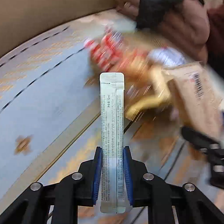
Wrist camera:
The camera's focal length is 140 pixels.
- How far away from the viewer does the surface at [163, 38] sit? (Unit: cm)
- 47.9cm
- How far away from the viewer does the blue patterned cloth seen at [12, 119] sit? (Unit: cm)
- 23.9cm
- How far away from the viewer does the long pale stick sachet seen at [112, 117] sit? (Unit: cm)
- 11.9cm
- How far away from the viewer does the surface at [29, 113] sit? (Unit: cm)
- 25.5cm
